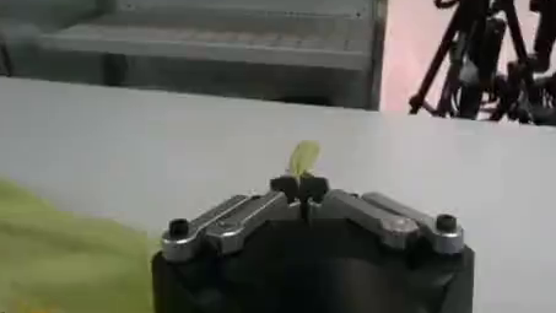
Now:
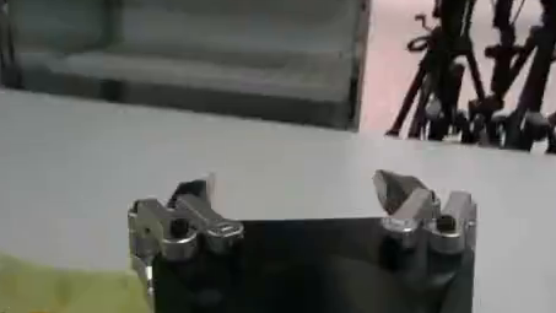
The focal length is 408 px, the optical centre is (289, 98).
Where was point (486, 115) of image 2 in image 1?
[528, 79]
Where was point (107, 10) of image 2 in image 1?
out of view
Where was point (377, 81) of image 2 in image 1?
[400, 42]
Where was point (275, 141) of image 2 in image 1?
[289, 129]
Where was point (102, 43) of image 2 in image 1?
[97, 13]
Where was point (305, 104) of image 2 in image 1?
[321, 71]
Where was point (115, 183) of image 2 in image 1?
[82, 200]
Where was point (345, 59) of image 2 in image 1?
[365, 20]
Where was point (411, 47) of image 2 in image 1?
[439, 2]
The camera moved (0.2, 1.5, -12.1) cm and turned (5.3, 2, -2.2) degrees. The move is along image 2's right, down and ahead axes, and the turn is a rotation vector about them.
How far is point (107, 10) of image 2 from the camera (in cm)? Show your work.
Match in image 1: out of view, so can't triangulate
Depth by eye ≈ 148.6 cm
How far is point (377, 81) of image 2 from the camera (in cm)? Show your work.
Match in image 1: (400, 42)
Lens distortion: small
Without the rotation = (400, 42) rotated by (-5.3, -2, 2.2) degrees = (385, 84)
Disparity in x = 385 − 377 = 8 px, too small to triangulate
Depth by eye ≈ 141.4 cm
